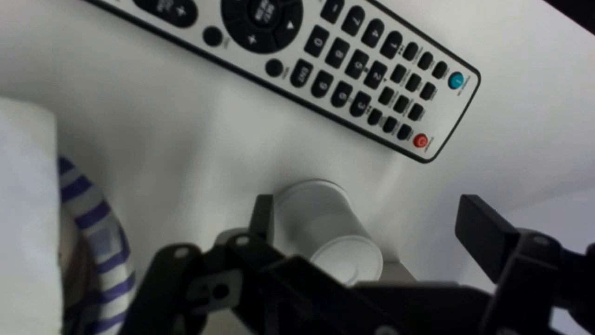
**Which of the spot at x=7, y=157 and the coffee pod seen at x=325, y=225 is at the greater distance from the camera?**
That's the coffee pod seen at x=325, y=225.

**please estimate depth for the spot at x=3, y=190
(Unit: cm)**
Close to 9.3 cm.

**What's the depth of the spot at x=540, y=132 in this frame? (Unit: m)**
0.204 m.

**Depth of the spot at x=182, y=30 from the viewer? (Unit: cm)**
About 12.3 cm from the camera.

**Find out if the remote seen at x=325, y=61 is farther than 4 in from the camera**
Yes.

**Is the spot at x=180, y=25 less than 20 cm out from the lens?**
Yes.

